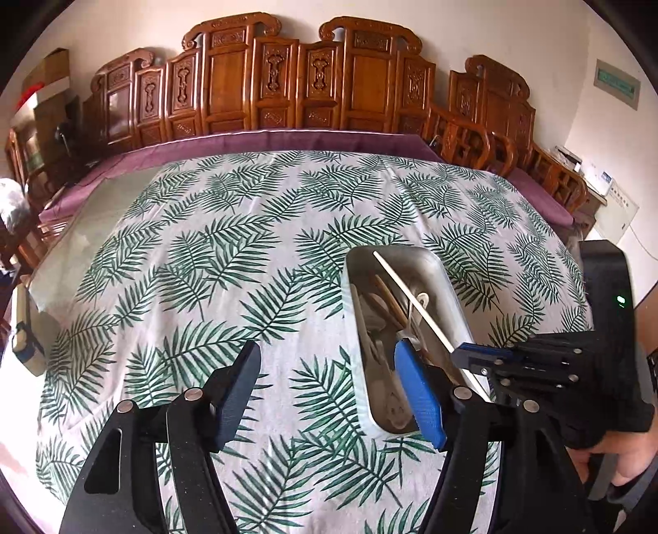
- When you look at this photo, can you tell me which of the two, pixel (137, 192) or pixel (508, 356), is positioned farther away from the camera that took it?
- pixel (137, 192)
- When you look at this photo, can you tell me which of the two, pixel (450, 169) or pixel (160, 332), is positioned farther away from the camera that took it?
- pixel (450, 169)
- When you look at this photo, can you tell me which of the two, pixel (209, 439) or pixel (521, 148), is positioned farther away from the camera that took it?
- pixel (521, 148)
- Pixel (137, 192) and pixel (521, 148): distance? Use centimeters.
- 196.5 cm
- Distance of pixel (416, 399) from the lens? Use centimeters.
- 9.5 cm
